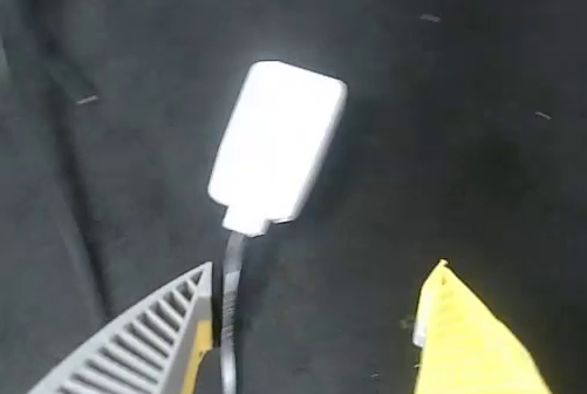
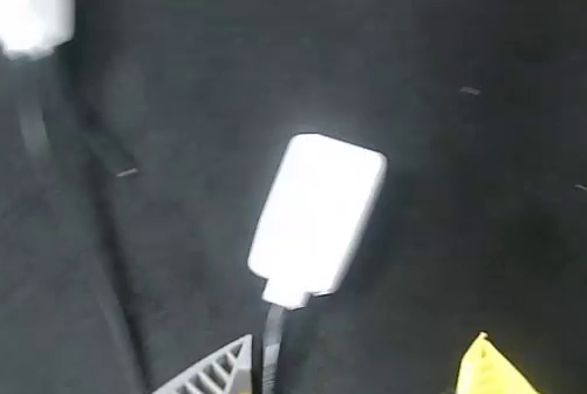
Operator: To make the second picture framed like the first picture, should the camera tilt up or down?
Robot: down
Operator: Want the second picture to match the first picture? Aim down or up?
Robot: down
